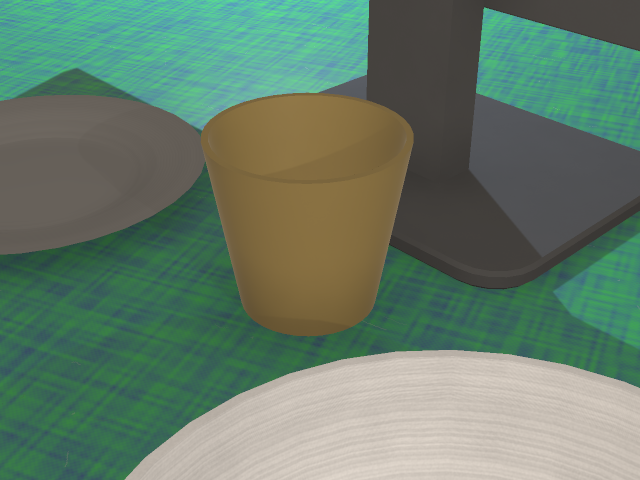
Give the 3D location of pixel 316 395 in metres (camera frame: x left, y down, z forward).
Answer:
(0.001, 0.045, 0.270)

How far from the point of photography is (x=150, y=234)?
1.548 ft

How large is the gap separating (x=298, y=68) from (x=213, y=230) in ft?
0.752

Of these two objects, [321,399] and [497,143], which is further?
[497,143]

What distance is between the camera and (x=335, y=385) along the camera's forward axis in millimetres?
272

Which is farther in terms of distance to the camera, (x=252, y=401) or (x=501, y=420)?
(x=501, y=420)

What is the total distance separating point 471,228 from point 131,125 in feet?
0.728

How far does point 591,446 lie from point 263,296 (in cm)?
16.3

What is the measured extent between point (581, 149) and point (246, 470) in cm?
33.9

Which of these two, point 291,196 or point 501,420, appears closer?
point 501,420

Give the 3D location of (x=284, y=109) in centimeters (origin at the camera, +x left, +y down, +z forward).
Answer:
(1.6, -5.9, 41.9)

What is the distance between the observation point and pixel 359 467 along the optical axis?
0.281m

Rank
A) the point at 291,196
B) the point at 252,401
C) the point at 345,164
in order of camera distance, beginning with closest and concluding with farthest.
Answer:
the point at 252,401
the point at 291,196
the point at 345,164

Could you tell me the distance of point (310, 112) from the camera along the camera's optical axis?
422mm

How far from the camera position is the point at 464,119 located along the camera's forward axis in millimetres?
491

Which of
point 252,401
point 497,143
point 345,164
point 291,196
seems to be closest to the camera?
point 252,401

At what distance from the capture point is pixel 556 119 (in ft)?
1.945

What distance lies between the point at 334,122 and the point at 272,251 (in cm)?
8.0

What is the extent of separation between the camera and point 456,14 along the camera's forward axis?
452mm

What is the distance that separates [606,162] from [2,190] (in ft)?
1.087

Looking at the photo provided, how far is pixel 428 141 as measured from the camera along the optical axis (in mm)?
492

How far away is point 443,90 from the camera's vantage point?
471mm

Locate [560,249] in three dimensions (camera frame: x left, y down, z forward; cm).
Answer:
(-11.4, 0.5, 44.3)
